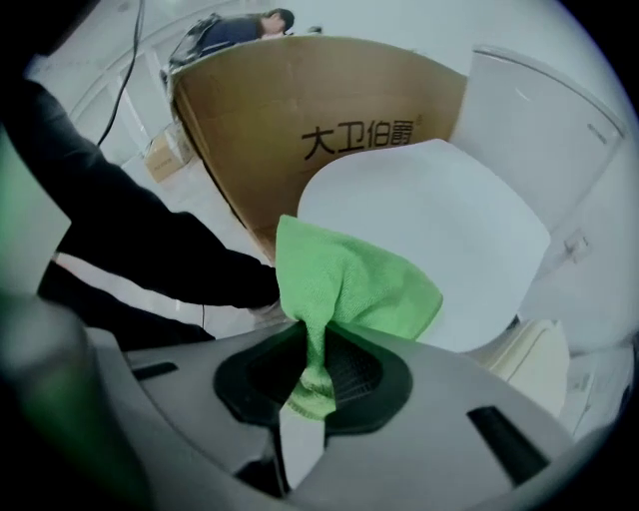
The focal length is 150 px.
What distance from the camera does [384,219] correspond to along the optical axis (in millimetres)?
176

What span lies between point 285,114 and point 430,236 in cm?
33.5

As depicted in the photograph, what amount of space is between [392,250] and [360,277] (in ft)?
0.209

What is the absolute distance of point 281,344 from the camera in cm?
7.4

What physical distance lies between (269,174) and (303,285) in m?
0.320

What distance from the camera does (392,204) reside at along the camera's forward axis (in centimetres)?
18.6

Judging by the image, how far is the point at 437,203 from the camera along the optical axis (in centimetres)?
17.7

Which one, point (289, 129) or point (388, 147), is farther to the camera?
point (388, 147)

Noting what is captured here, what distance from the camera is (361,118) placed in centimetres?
28.3

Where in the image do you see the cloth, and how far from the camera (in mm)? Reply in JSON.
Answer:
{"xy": [344, 288], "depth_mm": 112}

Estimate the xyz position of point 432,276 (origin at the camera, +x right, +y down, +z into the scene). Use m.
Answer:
(0.117, 0.027, 0.132)

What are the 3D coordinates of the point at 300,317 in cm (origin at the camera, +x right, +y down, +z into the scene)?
(-1.4, 4.9, 10.3)

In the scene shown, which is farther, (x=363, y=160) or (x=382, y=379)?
(x=363, y=160)

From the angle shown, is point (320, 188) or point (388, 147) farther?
point (388, 147)

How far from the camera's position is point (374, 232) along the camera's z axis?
16.8 cm

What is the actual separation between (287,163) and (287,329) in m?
0.352

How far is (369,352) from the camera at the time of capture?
0.062 m

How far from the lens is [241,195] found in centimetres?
34.1
